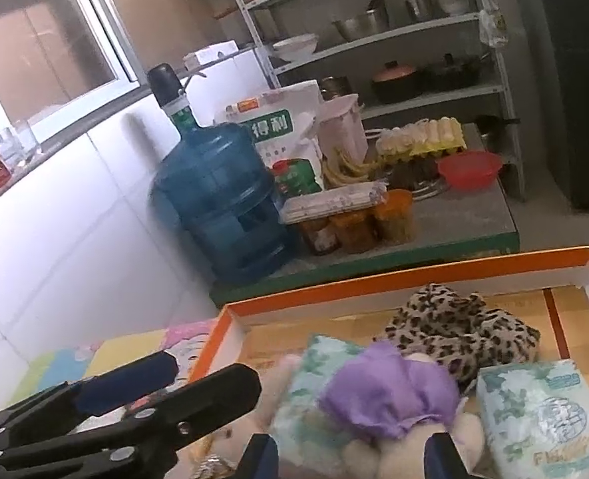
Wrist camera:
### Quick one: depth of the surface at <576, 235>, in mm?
Around 1428 mm

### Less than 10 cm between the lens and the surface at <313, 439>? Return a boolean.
False

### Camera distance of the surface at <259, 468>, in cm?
Around 9.2 cm

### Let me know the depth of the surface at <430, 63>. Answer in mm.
Around 1823 mm

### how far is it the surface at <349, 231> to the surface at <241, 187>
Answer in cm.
Around 28.0 cm

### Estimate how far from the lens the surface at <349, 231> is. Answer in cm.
Around 95.2 cm

